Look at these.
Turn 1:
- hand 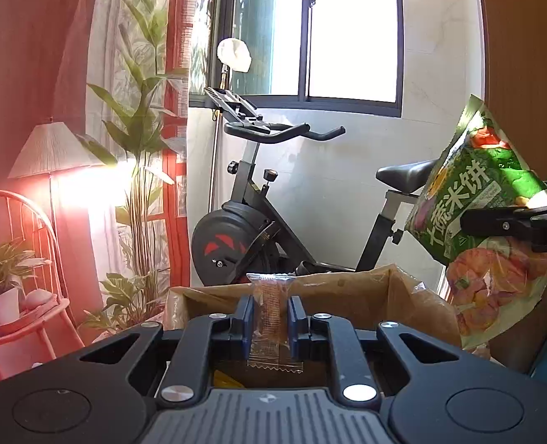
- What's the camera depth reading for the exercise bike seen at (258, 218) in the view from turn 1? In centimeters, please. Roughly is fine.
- 125 cm.
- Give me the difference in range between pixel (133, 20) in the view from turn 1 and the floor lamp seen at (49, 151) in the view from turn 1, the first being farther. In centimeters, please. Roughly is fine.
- 9 cm.
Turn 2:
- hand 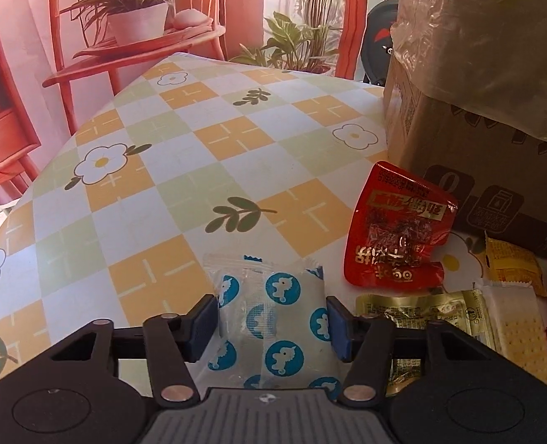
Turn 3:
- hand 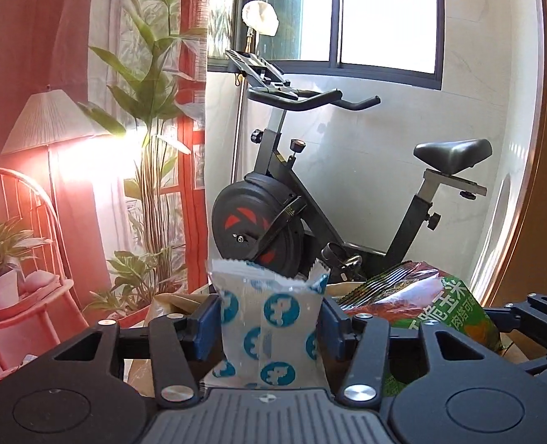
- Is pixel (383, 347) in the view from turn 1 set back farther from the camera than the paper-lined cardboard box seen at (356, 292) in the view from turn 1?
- Nope.
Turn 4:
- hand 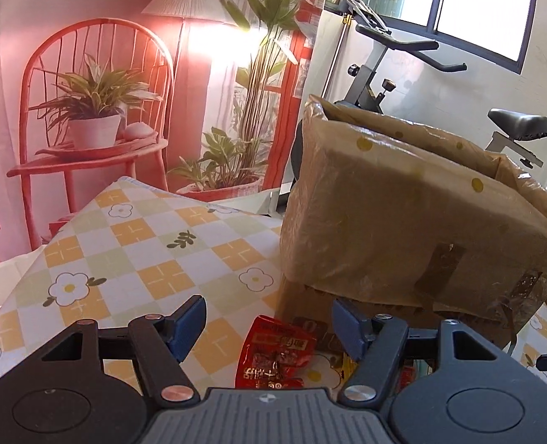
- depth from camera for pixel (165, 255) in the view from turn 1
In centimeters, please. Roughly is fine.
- 102 cm.
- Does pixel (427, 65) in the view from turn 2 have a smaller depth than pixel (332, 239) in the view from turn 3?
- Yep.
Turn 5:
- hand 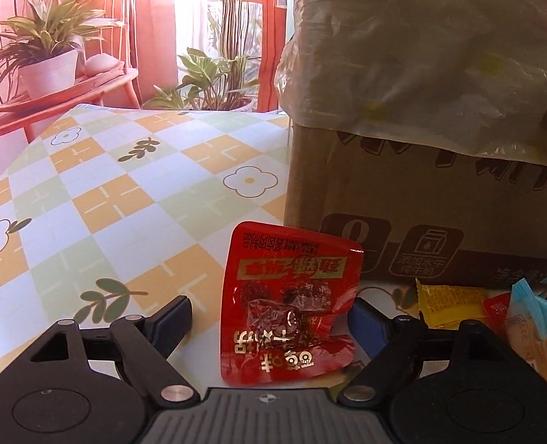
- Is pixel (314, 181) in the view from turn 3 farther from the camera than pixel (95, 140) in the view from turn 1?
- Yep.
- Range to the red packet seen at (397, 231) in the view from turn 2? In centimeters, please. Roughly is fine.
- 19 cm.
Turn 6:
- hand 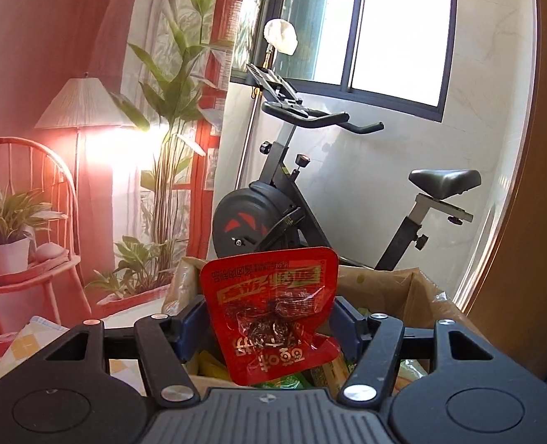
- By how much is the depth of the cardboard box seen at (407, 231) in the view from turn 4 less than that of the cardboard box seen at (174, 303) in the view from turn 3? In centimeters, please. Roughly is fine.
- 5 cm.
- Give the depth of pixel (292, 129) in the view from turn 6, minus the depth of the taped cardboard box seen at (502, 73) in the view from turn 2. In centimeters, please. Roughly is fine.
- 103 cm.
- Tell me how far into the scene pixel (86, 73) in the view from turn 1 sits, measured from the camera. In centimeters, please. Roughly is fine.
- 63 cm.
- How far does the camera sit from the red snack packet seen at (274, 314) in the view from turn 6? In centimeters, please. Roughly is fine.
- 13 cm.
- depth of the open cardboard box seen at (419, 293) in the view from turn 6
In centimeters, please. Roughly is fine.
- 36 cm.
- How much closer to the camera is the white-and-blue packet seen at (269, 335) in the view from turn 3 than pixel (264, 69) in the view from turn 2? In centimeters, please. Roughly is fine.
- 26 cm.
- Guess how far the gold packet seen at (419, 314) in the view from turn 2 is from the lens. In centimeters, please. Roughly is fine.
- 16 cm.
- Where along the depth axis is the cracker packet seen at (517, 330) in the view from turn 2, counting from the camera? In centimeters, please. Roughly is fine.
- 14 cm.
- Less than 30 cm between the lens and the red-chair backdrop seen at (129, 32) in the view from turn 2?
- Nope.
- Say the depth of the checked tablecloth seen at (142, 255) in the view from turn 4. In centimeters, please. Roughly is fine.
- 38 cm.
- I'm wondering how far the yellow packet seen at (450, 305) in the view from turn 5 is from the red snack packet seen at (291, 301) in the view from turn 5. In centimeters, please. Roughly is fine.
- 10 cm.
